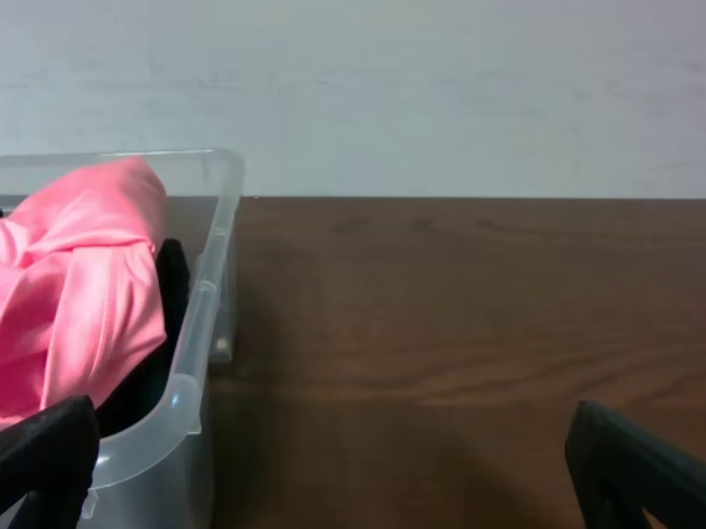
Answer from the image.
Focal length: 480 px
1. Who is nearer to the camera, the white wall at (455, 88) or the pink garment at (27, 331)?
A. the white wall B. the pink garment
B
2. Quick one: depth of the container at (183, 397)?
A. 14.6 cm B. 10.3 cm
A
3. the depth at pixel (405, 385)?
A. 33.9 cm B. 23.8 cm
A
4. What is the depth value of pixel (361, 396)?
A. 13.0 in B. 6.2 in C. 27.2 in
A
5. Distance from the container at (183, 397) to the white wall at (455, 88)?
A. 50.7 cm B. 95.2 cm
A
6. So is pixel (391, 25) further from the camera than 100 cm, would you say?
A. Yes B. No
B
